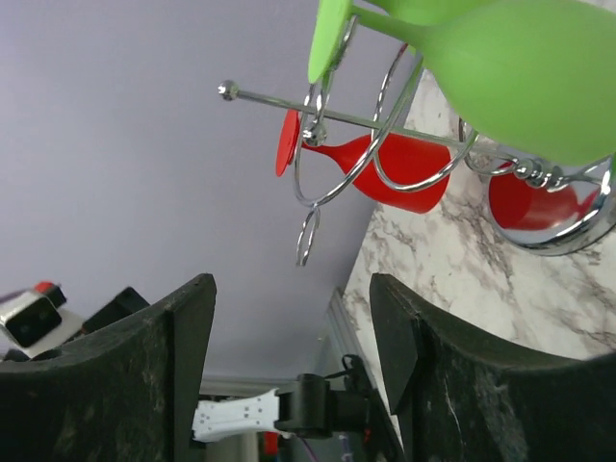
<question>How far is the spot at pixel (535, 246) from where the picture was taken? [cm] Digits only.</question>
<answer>34.2</answer>
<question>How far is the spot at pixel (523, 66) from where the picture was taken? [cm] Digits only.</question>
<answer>18.0</answer>
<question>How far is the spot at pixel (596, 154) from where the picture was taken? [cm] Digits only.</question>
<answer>20.8</answer>
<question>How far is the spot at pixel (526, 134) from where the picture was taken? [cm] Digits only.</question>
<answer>20.3</answer>
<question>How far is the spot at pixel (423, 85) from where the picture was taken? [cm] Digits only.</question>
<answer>61.6</answer>
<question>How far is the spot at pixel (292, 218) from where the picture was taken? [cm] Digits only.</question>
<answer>75.3</answer>
